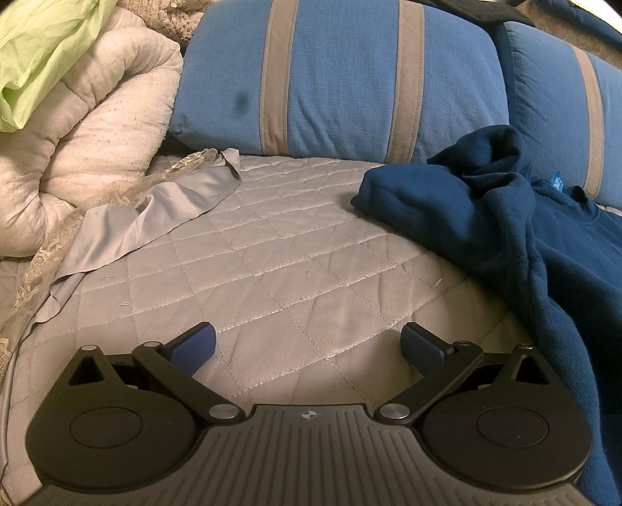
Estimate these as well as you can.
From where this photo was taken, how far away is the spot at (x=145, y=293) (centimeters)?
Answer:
18.0 cm
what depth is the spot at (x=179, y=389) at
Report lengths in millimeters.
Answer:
67 mm
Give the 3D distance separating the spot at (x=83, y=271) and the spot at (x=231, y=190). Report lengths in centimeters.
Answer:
21.0 cm
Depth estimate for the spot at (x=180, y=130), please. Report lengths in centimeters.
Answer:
41.4 cm
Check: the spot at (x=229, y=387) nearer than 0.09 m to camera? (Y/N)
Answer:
N
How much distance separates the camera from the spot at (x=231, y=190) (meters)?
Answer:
0.350 m
